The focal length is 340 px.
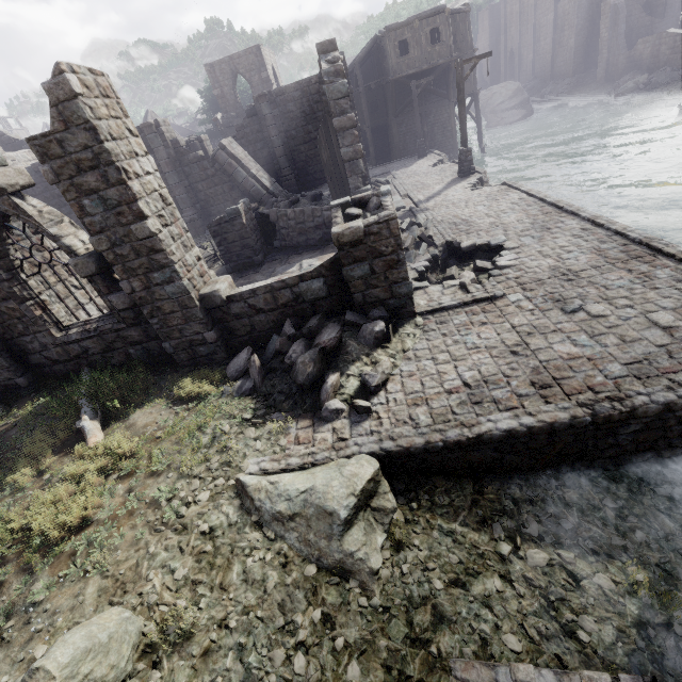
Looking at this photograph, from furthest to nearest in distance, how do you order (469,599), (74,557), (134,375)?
(134,375), (74,557), (469,599)

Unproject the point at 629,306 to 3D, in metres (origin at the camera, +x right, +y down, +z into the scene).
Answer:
(5.33, -0.64, 6.30)

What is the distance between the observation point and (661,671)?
3.45 metres

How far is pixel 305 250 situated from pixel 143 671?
36.6 feet

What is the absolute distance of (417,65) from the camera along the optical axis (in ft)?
85.0

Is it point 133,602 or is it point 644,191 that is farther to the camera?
point 644,191

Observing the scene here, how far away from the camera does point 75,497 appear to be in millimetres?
5152

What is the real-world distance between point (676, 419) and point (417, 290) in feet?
18.4

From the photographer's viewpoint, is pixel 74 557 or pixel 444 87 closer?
pixel 74 557

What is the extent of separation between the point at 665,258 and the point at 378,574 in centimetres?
846

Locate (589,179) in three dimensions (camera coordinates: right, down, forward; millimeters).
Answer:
(13214, -8574, 18109)

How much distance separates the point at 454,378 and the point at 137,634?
539cm

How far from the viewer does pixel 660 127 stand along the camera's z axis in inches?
909

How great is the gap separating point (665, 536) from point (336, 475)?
4332 millimetres

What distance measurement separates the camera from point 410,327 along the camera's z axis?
758cm

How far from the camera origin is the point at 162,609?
3885 millimetres

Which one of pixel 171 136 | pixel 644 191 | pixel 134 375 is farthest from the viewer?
pixel 171 136

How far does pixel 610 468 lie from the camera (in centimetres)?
522

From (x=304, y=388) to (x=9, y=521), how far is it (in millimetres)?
4921

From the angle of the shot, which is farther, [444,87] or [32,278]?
[444,87]

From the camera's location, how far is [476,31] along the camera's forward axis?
64.9 meters

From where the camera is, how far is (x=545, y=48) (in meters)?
44.7

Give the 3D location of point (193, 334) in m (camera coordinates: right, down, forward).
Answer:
(-3.50, -0.16, 8.09)
